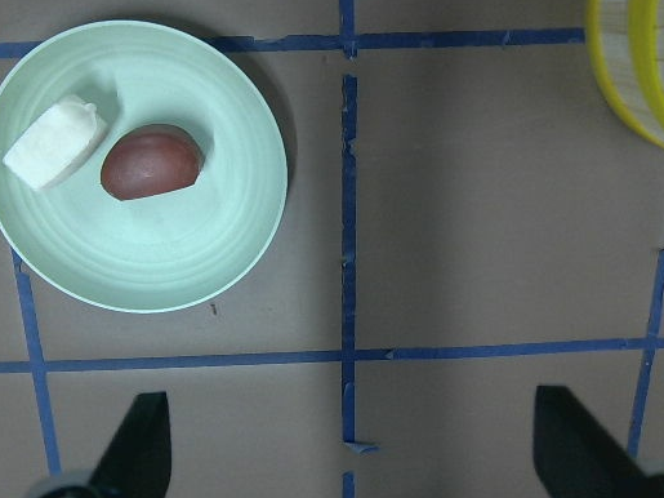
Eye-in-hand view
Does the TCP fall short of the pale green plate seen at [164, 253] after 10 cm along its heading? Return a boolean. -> true
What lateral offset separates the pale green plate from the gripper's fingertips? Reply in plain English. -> Close to 11.4 cm left.
